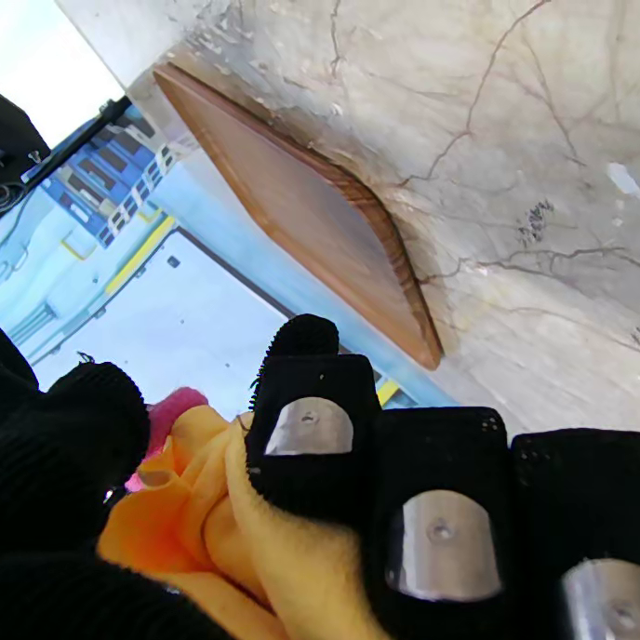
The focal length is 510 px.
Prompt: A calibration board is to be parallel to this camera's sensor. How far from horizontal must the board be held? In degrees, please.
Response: 84

